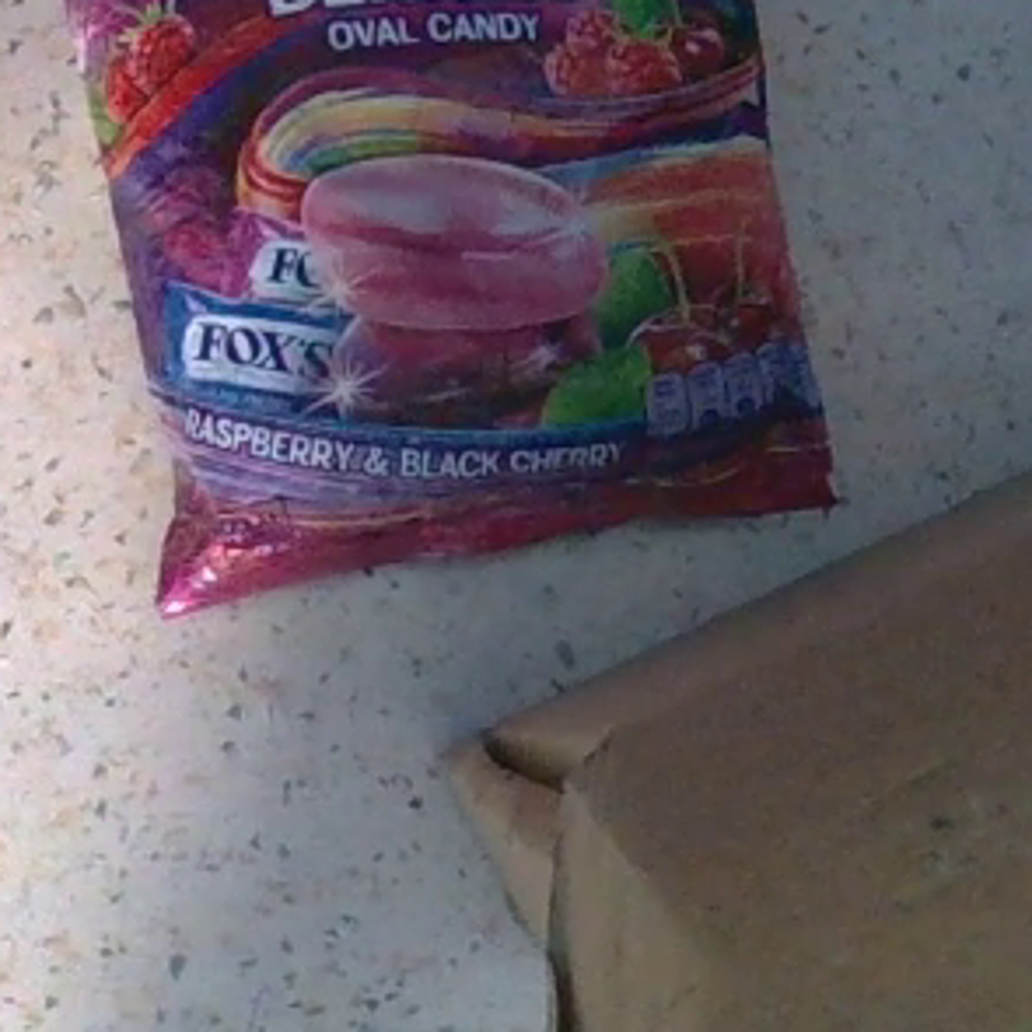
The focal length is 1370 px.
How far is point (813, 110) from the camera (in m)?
0.278
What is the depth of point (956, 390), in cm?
28.5
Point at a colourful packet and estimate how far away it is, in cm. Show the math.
Position in the image: (435, 117)
Endpoints: (122, 238), (764, 132)
Span in the image = sqrt((764 - 122)**2 + (238 - 132)**2) = 651 px
Real span ~ 11.5 cm
Depth = focal length * real span / span in the image = 1370 * 11.5 / 651 = 24.2 cm
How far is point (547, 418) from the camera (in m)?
0.233
